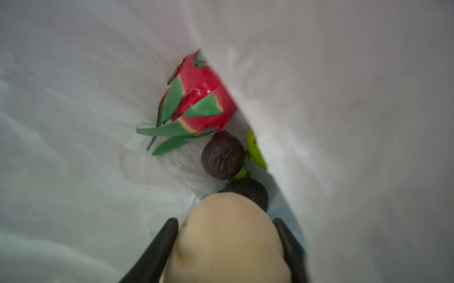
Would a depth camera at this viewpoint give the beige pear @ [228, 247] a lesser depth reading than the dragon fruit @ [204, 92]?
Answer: yes
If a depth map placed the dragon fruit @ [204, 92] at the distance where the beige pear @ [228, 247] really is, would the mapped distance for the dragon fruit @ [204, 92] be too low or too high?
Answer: too low
